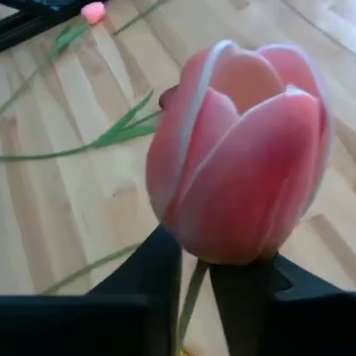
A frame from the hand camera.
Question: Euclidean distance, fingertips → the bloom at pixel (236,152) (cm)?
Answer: Estimated at 4.6 cm.

